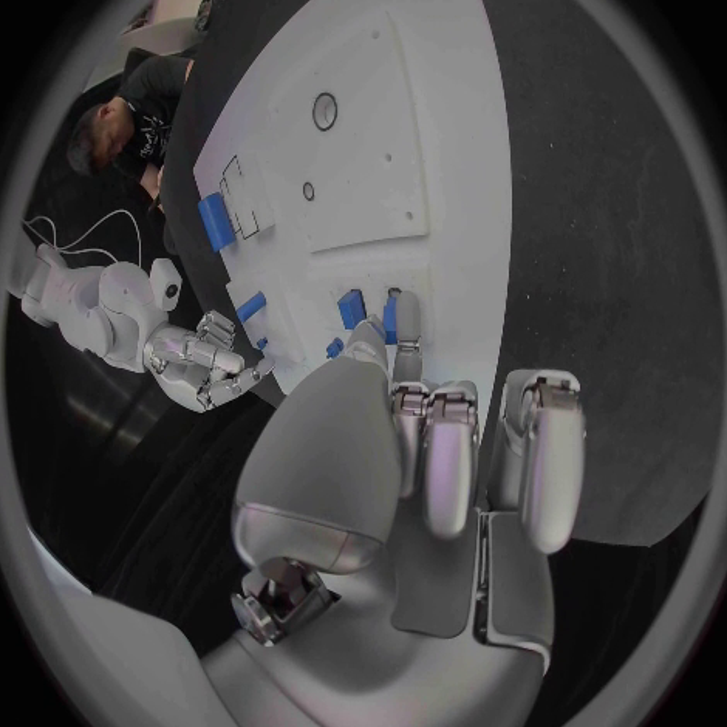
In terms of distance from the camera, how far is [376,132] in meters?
0.095

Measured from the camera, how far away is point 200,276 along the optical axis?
0.434m

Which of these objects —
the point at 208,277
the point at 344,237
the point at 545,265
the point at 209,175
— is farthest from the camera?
the point at 208,277

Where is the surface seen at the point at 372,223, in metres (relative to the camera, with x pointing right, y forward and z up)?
(0.005, 0.130, 0.077)

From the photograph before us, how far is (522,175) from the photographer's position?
2.98 inches

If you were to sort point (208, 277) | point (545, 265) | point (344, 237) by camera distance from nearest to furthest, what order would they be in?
point (545, 265) < point (344, 237) < point (208, 277)

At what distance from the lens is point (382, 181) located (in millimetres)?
111

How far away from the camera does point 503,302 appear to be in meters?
0.116

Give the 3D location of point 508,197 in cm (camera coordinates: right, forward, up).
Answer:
(8.0, 8.4, 7.4)

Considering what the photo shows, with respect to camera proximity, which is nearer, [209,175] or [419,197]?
[419,197]

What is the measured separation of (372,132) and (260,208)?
0.131m

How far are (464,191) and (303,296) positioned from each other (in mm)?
177

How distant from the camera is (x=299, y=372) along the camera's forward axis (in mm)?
317

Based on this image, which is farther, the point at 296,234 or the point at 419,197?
the point at 296,234

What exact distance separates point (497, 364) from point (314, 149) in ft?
0.625

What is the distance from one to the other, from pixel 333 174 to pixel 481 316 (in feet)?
0.434

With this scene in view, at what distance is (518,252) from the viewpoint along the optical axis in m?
0.098

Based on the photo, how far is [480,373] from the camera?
153mm

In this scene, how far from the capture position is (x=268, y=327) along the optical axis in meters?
0.279

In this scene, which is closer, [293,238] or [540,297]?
[540,297]

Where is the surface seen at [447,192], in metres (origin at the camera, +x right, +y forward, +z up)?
(0.049, 0.102, 0.081)

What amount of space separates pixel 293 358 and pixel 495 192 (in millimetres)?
270

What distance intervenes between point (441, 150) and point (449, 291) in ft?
0.243
